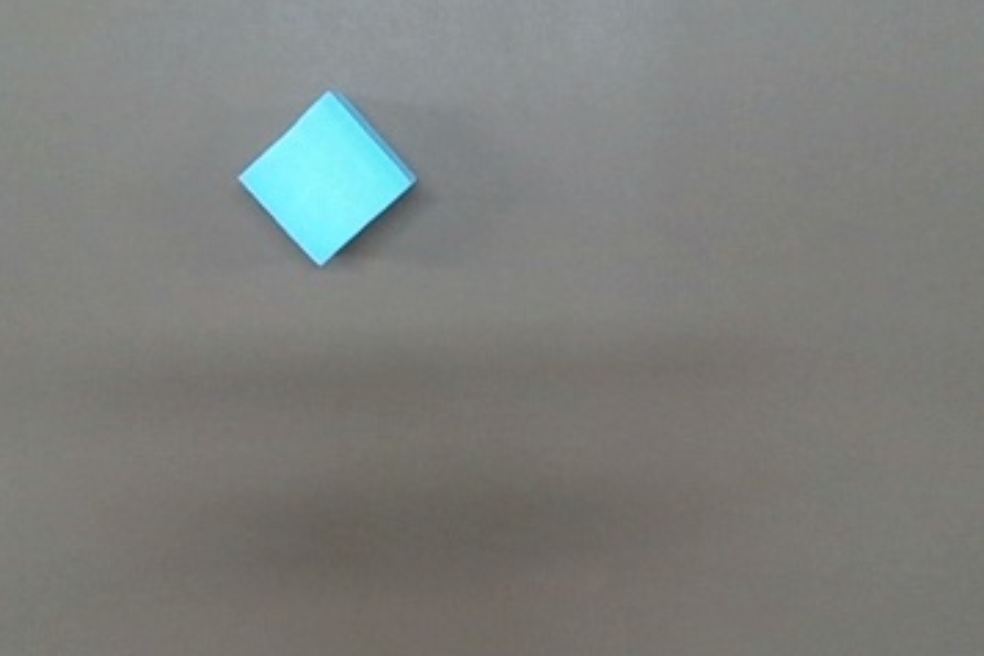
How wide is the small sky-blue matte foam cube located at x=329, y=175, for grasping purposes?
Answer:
Around 2.5 in across.
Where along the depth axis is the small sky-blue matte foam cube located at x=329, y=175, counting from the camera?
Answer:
About 20.4 in from the camera.
